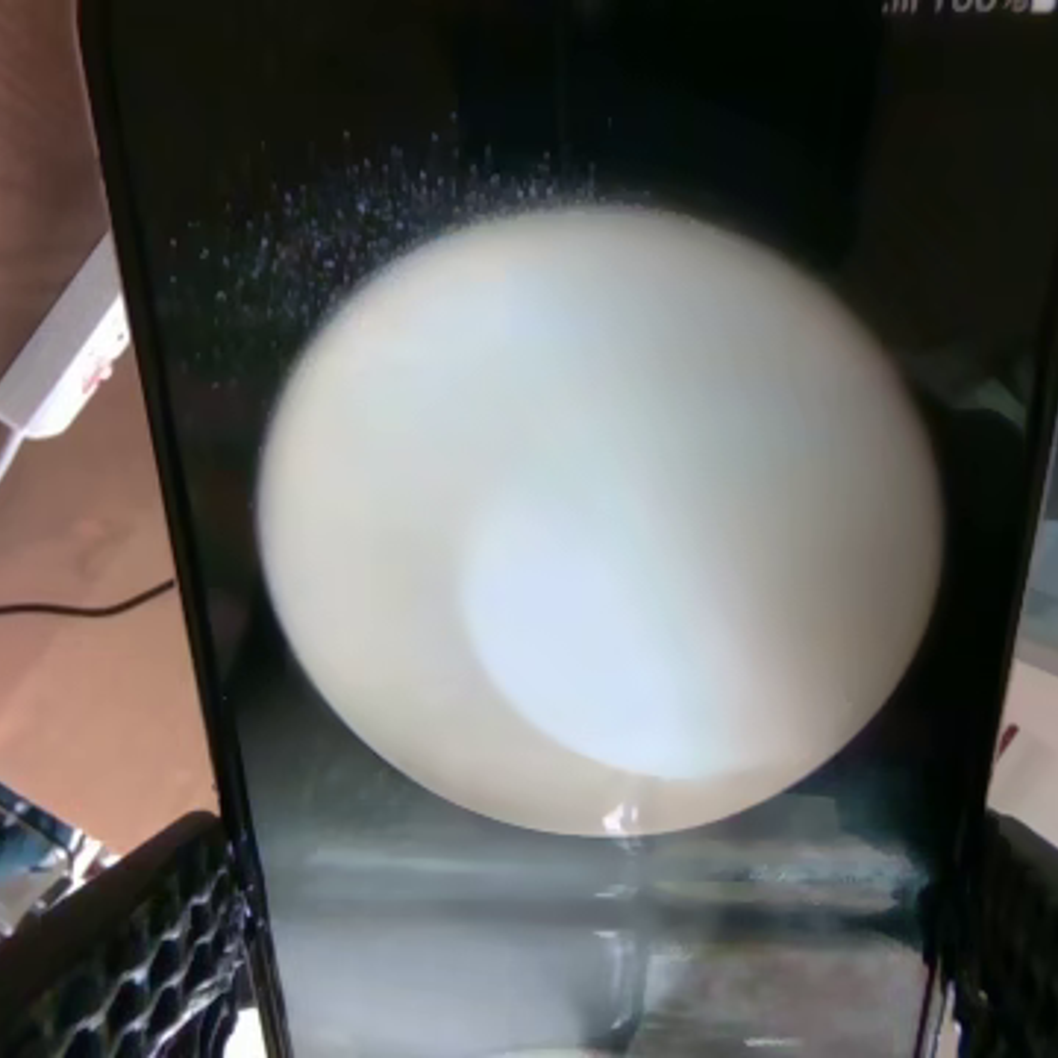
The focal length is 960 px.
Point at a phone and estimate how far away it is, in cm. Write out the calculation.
Position in the image: (601, 442)
Edges: (171, 527), (1033, 527)
Apparent size = 1033 - 171 = 862 px
Physical size ≈ 7.1 cm
Depth = focal length * physical size / apparent size = 960 * 7.1 / 862 = 7.9 cm
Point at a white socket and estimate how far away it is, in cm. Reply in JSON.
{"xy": [57, 348], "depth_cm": 49.8}
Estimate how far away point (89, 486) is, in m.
0.726
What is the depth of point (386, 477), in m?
0.076
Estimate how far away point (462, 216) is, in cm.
7.0
